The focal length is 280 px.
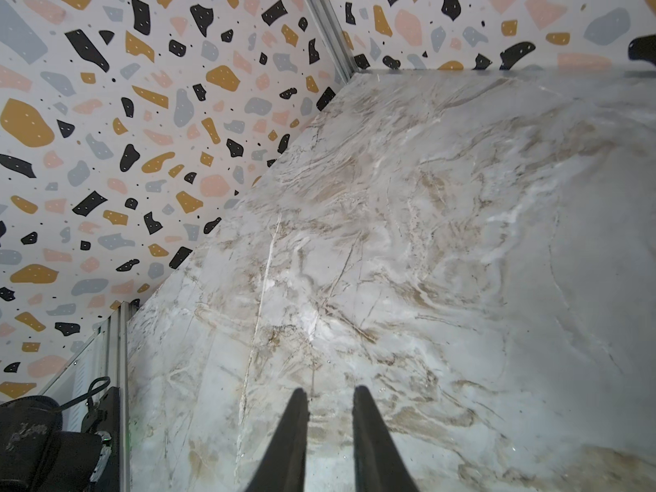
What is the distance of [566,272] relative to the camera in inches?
8.90

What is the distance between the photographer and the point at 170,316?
1.632 ft

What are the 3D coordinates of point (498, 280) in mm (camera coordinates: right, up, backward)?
(155, -29, -250)

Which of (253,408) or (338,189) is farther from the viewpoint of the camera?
(338,189)

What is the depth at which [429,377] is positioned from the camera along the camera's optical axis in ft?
0.782

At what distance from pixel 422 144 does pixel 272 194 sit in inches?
11.15

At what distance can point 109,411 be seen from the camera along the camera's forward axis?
42.7 cm

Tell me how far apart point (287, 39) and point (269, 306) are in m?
0.533

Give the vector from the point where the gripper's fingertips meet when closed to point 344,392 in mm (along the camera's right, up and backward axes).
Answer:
(16, -84, -175)

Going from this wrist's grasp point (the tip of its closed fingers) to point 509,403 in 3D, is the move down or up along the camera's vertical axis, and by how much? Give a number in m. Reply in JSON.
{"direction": "down", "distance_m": 0.059}

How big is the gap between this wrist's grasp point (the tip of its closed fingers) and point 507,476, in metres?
0.177

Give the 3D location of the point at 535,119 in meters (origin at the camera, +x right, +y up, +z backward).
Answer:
(0.242, 0.139, -0.319)

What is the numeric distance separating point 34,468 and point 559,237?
0.583 m

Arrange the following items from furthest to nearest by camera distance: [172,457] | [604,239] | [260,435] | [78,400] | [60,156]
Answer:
[60,156] → [78,400] → [172,457] → [260,435] → [604,239]

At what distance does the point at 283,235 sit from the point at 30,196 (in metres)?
0.447

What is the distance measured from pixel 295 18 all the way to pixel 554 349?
2.242 feet

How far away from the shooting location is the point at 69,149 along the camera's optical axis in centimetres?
48.3

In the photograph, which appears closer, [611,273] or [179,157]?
[611,273]

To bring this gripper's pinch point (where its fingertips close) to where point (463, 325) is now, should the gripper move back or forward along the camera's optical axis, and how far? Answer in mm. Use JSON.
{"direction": "forward", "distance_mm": 151}

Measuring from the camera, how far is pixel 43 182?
482 mm

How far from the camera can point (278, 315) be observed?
0.365 meters

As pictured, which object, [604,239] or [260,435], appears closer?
[604,239]

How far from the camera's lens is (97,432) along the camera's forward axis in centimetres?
39.9

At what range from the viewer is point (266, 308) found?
1.260ft

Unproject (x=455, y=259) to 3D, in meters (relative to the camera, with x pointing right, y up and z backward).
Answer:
(0.130, -0.013, -0.281)

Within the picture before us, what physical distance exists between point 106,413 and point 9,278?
31.3 centimetres

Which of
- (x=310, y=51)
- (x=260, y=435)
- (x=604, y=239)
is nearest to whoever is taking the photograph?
(x=604, y=239)
